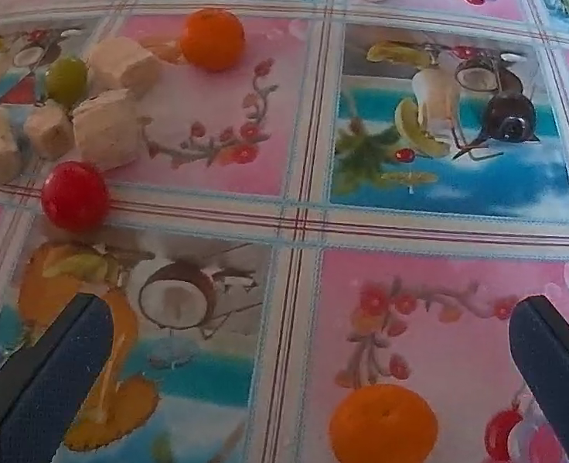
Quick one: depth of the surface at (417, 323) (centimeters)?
~18.2cm
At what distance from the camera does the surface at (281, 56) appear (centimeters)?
~25.4cm
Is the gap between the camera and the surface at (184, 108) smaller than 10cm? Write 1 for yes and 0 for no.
0
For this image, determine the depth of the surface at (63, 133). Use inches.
~8.8in
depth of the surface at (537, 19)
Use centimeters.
~26.3cm
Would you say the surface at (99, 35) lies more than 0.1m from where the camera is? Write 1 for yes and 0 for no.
1
